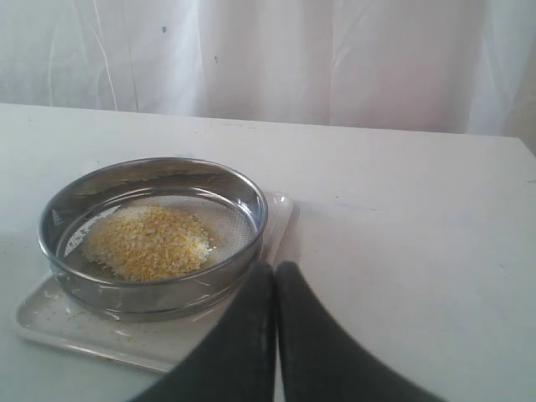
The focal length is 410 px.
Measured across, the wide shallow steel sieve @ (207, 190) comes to nineteen centimetres.
